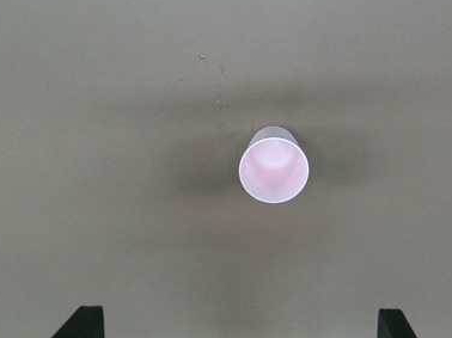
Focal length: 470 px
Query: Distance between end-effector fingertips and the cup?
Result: 389 millimeters, roughly.
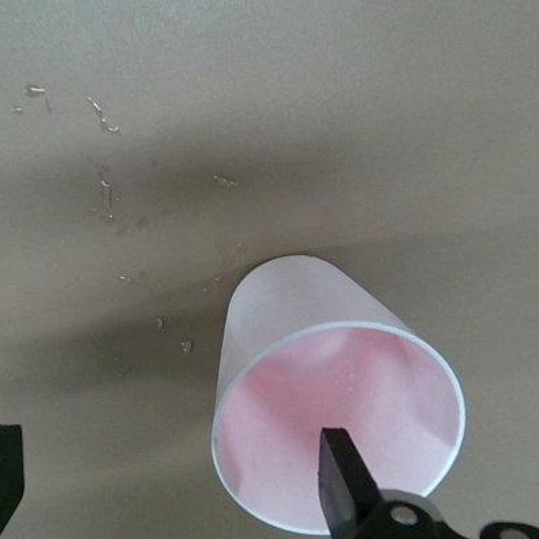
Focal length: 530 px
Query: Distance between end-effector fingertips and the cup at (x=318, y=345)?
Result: 94 millimeters, roughly.
